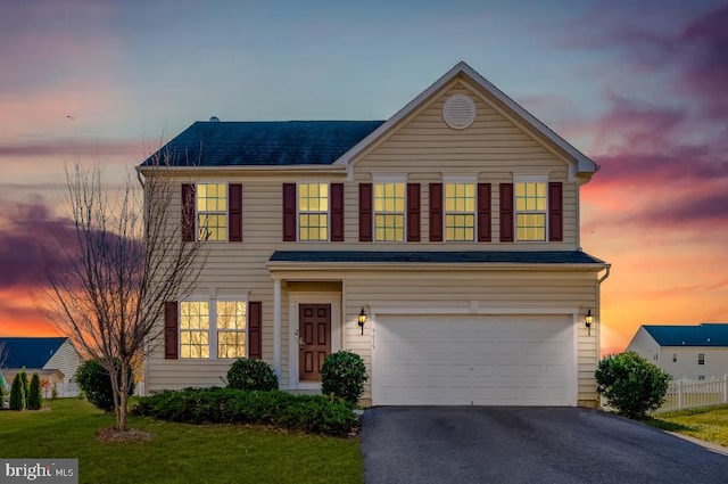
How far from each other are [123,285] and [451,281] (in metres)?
8.07

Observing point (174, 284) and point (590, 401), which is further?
point (590, 401)

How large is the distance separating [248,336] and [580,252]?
8967mm

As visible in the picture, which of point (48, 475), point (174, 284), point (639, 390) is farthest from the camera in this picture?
point (639, 390)

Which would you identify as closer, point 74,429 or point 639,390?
point 74,429

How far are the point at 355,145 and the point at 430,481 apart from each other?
10761 millimetres

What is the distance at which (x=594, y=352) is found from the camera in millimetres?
17078

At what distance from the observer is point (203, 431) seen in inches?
512

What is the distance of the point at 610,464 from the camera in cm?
1105

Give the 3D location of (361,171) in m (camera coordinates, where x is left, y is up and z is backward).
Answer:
(0.08, 1.87, -18.22)

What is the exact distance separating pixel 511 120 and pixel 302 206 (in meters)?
5.96

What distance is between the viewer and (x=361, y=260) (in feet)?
55.9

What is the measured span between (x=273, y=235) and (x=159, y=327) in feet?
12.7

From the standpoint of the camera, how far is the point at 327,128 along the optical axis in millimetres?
21078

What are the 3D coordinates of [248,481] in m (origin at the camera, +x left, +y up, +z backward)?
(1.64, -3.40, -9.77)

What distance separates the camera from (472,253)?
58.7 ft

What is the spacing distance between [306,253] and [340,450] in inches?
281

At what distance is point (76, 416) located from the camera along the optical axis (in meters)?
15.8

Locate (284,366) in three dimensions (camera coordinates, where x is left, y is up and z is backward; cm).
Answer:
(207, -325, -1795)

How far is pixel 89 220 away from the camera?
12.9 meters

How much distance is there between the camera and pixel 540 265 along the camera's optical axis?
16.8 m

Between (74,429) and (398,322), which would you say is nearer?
(74,429)

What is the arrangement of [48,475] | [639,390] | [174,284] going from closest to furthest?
[48,475]
[174,284]
[639,390]
